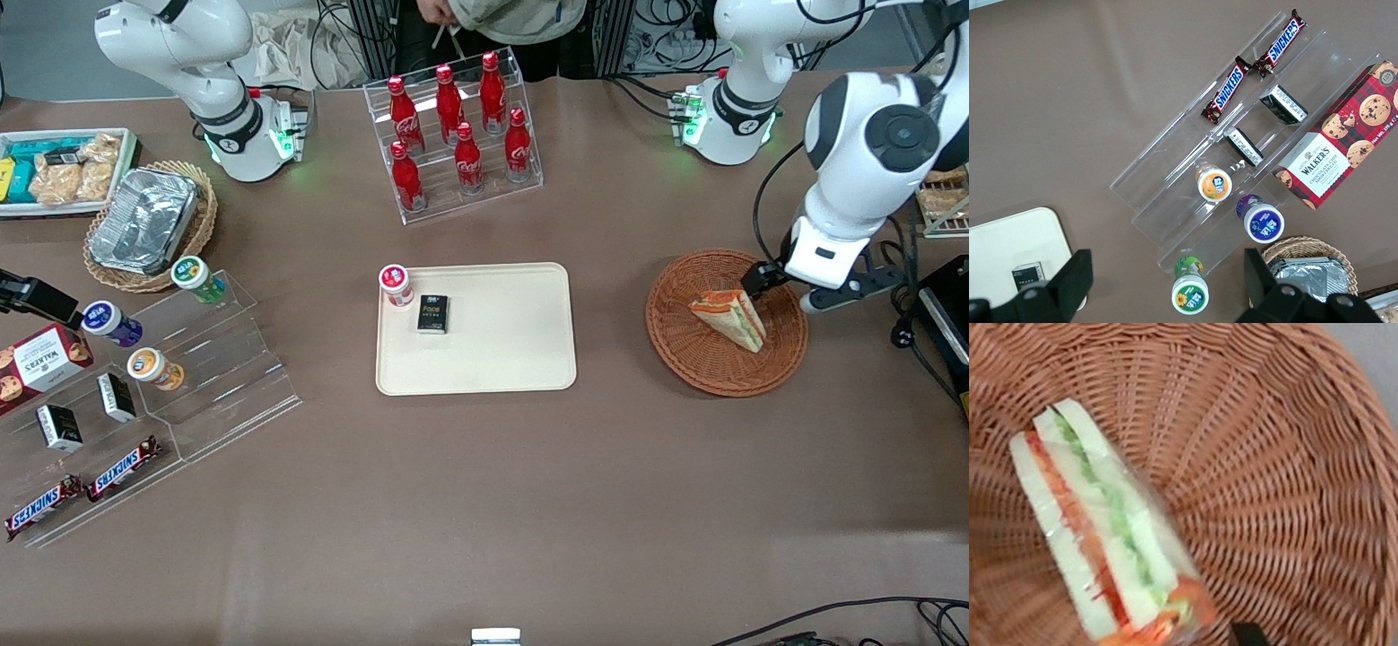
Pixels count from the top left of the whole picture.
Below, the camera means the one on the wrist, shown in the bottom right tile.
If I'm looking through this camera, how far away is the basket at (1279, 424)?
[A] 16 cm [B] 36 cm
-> B
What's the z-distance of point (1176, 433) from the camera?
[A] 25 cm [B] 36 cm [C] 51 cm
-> B
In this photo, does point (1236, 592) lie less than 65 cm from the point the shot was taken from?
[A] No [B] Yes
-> B
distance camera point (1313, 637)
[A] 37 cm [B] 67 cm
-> A
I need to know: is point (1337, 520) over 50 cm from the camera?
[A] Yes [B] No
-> B
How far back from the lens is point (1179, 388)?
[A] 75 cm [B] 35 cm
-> B
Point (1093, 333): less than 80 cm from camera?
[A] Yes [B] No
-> A
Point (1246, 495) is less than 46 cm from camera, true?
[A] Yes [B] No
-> A
